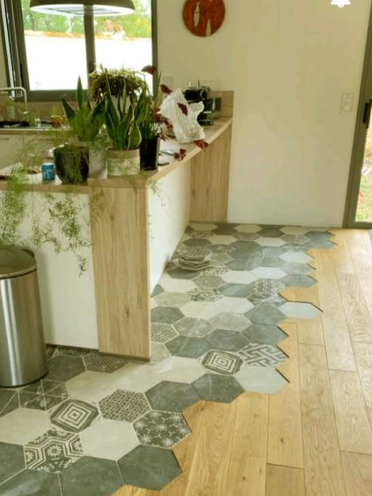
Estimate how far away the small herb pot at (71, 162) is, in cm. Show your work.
Endpoints: (71, 144), (71, 184)
True size ≈ 18.6 cm
Apparent size = 184 - 144 = 40 px
Focal length ≈ 520 px
Depth = focal length * true size / apparent size = 520 * 18.6 / 40 = 241.8 cm
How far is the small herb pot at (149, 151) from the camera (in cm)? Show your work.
Endpoints: (149, 137), (149, 171)
True size ≈ 15.9 cm
Apparent size = 171 - 137 = 34 px
Depth = focal length * true size / apparent size = 520 * 15.9 / 34 = 243.2 cm
